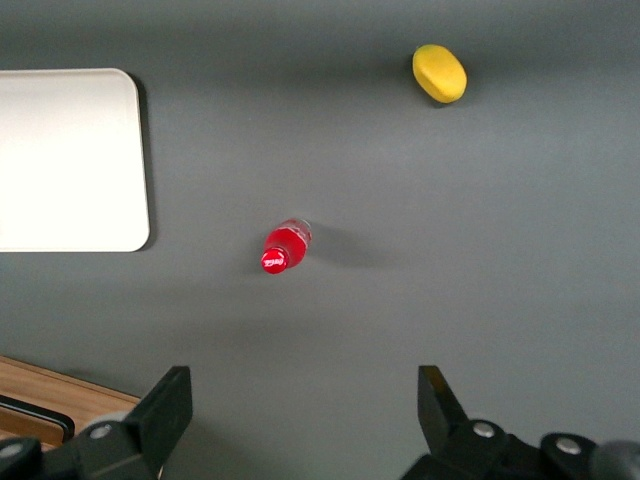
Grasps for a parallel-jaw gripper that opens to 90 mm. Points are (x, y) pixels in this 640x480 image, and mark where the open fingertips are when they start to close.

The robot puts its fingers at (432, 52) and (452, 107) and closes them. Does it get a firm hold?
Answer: No

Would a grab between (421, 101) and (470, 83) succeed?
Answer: Yes

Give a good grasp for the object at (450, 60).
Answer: [[417, 93], [456, 55]]

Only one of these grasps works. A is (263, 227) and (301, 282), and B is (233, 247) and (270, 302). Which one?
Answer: A

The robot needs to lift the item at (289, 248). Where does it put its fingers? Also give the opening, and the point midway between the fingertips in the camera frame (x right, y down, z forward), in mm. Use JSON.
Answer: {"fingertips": [[264, 238], [302, 266]], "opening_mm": 53, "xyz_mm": [-46, 13, 430]}

